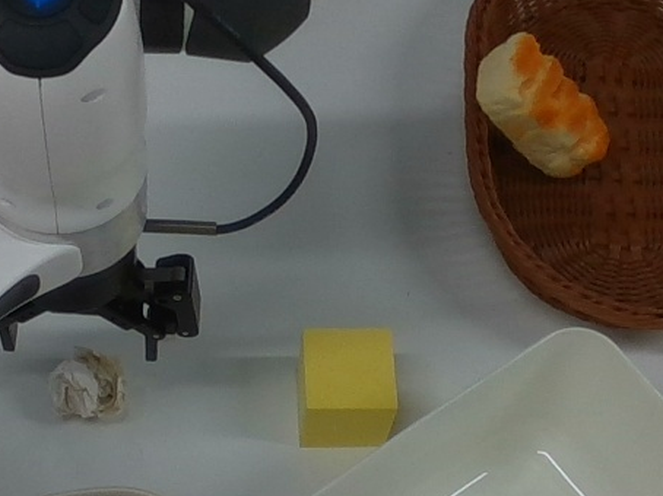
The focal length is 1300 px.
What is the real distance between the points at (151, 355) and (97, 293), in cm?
13.0
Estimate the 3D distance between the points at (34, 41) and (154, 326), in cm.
29.2
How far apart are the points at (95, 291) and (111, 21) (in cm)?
20.6
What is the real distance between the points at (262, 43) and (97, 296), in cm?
17.3
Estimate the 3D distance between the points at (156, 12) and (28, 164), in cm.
10.2
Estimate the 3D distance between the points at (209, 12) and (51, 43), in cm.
11.2
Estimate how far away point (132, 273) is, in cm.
74.4
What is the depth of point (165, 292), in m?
0.78
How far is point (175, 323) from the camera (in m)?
0.80
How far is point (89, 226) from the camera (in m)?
0.64
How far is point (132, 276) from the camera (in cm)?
74.7
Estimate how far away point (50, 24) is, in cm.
53.4
